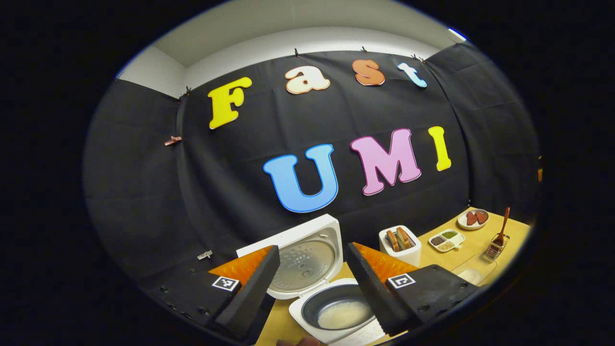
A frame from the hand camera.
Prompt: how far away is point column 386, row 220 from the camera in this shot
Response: 67.6 centimetres

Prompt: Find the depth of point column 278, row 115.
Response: 70.4 centimetres

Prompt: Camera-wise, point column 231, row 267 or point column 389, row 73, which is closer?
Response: point column 231, row 267

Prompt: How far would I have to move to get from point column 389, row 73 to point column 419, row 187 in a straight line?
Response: 76.9 centimetres

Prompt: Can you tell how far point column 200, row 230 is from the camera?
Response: 63.2 centimetres

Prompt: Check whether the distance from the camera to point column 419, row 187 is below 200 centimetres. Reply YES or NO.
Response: YES

